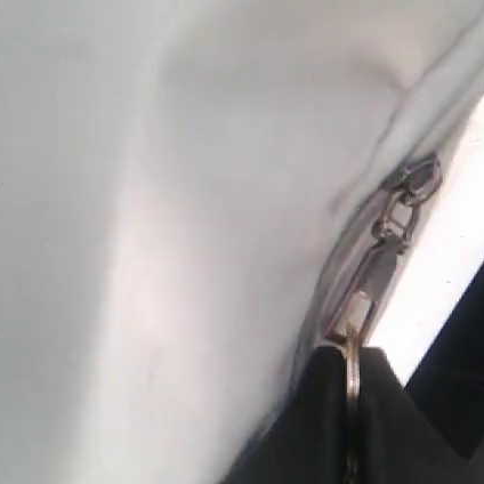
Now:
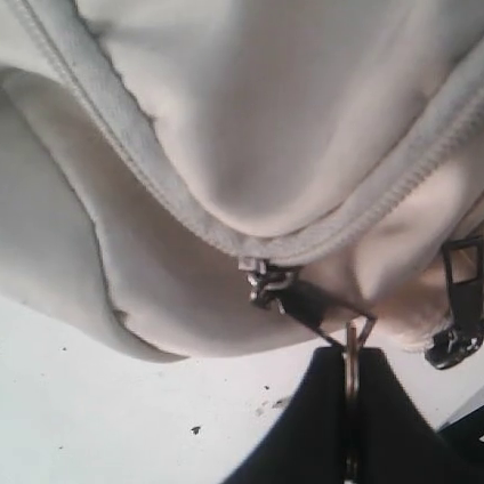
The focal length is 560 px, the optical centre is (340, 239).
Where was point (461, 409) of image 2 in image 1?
out of view
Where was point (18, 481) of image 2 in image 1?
out of view
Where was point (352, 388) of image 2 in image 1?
on the gripper
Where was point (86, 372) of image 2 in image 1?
out of view
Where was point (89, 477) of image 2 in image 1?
out of view
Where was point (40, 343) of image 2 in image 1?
out of view
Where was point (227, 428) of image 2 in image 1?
out of view
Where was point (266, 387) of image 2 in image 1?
out of view
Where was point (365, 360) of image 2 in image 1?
on the gripper
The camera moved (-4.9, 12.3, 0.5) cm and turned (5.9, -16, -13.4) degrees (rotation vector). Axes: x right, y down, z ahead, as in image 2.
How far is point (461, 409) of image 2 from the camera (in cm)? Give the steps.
In image 1: out of view, so can't triangulate
Depth by eye ~ 30.0 cm
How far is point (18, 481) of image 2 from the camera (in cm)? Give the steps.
In image 1: out of view, so can't triangulate
Depth by eye ~ 28.7 cm
